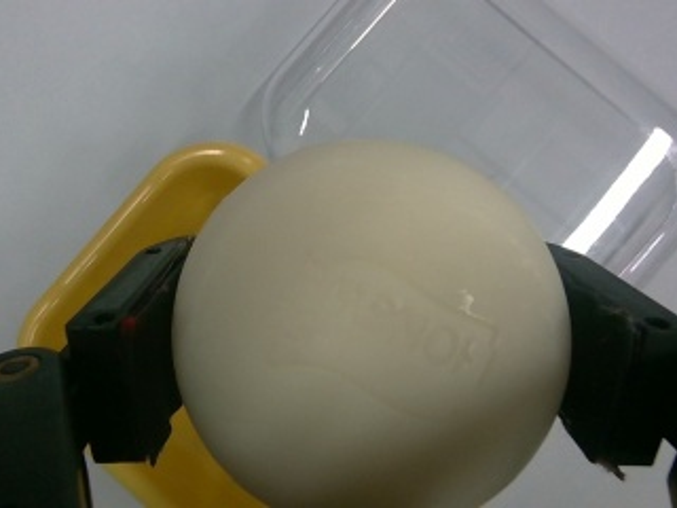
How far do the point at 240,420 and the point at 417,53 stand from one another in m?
0.14

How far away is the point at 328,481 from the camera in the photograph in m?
0.07

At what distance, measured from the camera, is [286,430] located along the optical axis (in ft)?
0.22

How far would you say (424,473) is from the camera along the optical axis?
0.227 feet

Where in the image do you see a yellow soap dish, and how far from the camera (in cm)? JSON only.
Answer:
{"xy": [140, 227], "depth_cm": 12.9}

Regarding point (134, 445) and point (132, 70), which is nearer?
point (134, 445)

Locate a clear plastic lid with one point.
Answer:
[510,117]

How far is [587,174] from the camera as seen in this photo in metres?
0.17

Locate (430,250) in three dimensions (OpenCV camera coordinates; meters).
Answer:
(0.014, 0.000, 0.069)

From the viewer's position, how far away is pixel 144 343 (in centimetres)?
7.0

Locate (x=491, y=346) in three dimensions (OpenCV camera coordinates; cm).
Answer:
(2.3, 1.4, 7.0)

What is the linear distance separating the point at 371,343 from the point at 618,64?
0.16 metres

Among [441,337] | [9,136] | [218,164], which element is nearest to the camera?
[441,337]

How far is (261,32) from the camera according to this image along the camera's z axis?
16.5cm

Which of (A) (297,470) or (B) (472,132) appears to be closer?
(A) (297,470)

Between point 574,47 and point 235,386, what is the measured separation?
167 mm

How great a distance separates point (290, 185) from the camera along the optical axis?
0.07m

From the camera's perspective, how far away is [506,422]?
0.235ft

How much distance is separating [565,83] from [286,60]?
99 millimetres
